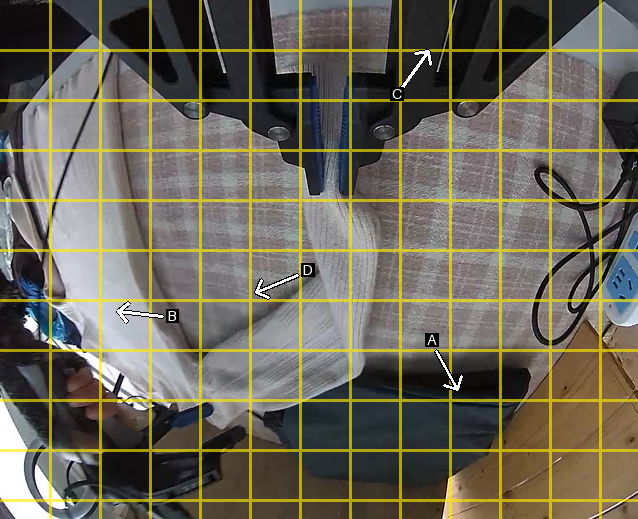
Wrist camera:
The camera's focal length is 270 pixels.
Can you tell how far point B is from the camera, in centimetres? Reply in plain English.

33.5 cm from the camera.

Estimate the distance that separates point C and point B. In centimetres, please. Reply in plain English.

46.2 cm

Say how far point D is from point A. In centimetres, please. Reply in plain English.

Approximately 19.5 cm.

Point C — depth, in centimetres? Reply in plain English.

I'd estimate 4.4 cm.

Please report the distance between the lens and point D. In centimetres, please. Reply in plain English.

I'd say 22.7 cm.

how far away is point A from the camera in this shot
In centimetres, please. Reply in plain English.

I'd estimate 19.6 cm.

